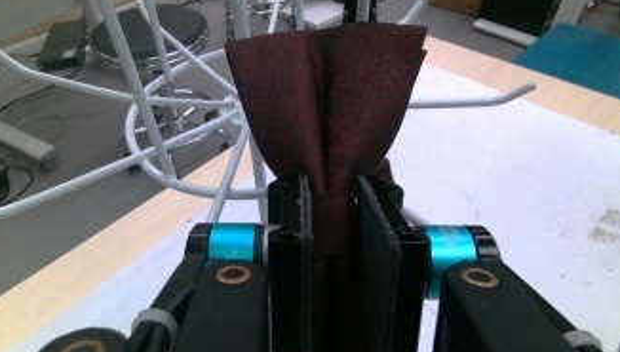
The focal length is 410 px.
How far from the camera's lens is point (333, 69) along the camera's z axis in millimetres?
109

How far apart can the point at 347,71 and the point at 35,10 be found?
1840 millimetres

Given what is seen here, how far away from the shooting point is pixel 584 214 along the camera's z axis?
0.396 m

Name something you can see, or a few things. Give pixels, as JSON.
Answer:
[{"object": "dark red bow tie", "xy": [328, 105]}]

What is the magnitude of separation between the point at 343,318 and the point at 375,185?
3.3cm

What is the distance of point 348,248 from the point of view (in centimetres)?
10.2

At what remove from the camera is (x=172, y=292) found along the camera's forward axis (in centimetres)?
7.2

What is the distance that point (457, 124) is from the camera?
1.621 feet

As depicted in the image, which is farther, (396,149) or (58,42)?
(58,42)

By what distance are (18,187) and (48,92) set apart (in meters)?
0.604

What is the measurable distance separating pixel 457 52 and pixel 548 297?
0.420m

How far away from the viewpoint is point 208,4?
2.391 m

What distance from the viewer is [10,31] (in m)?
1.464

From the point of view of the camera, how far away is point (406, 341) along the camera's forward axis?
8.1cm

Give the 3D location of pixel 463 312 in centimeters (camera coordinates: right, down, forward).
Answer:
(2.4, 2.2, 6.5)

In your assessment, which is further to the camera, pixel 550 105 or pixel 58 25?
pixel 58 25

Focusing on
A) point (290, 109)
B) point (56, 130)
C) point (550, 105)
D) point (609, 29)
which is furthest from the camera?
point (609, 29)

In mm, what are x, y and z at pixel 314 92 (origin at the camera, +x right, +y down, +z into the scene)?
(1, -22, 111)
